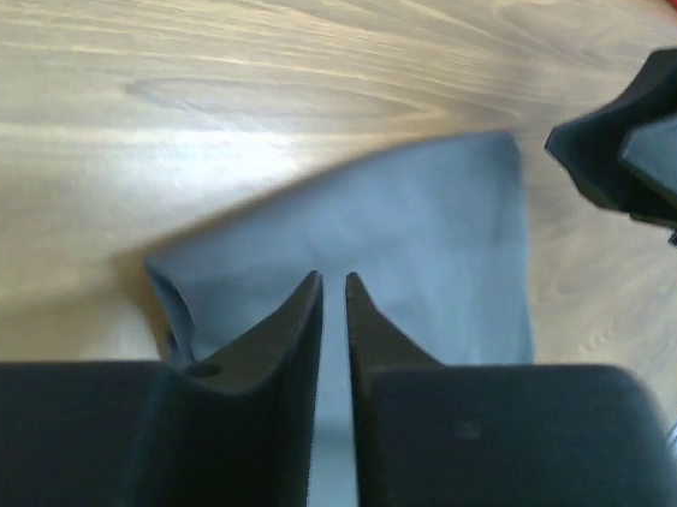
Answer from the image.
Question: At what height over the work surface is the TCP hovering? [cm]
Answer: Roughly 6.6 cm

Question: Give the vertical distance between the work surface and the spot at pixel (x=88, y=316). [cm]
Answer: Roughly 0.0 cm

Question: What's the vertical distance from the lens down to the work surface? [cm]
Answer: Roughly 18.3 cm

